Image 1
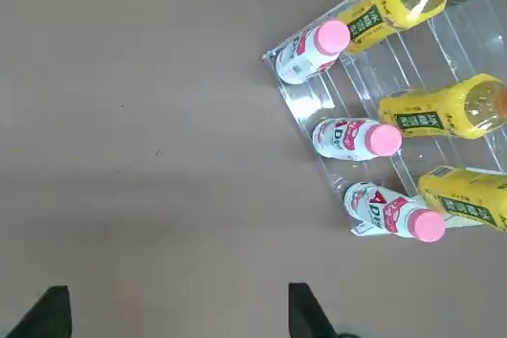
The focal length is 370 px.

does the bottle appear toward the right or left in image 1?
right
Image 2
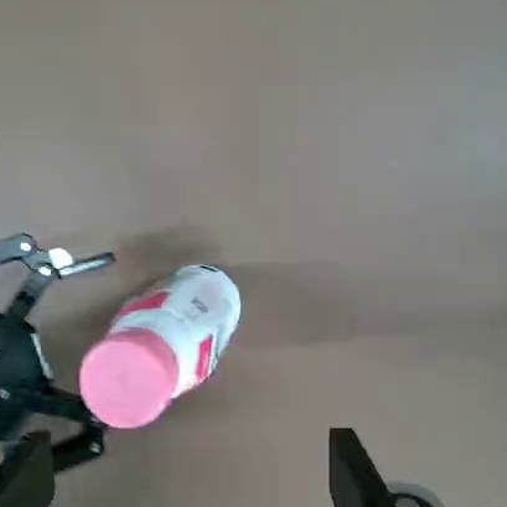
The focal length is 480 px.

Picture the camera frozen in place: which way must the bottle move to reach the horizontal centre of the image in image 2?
right
